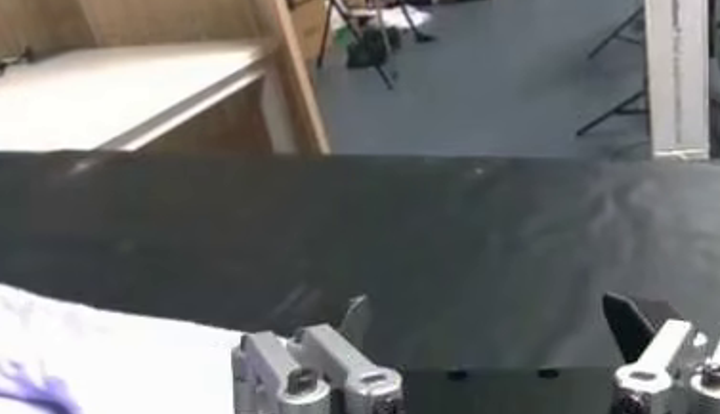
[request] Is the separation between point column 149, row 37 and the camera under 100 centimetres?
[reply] No
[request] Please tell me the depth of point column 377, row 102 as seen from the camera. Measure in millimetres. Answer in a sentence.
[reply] From the lens, point column 377, row 102 is about 3306 millimetres away.
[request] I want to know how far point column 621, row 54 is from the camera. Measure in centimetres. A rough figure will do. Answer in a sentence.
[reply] In camera coordinates, point column 621, row 54 has a depth of 316 centimetres.
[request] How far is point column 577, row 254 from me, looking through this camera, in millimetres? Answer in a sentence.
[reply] Point column 577, row 254 has a depth from the camera of 465 millimetres.
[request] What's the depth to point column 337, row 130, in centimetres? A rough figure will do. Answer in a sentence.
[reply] From where the picture was taken, point column 337, row 130 is about 307 centimetres away.
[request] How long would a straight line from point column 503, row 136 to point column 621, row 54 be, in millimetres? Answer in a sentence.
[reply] Point column 503, row 136 and point column 621, row 54 sit about 1110 millimetres from each other.
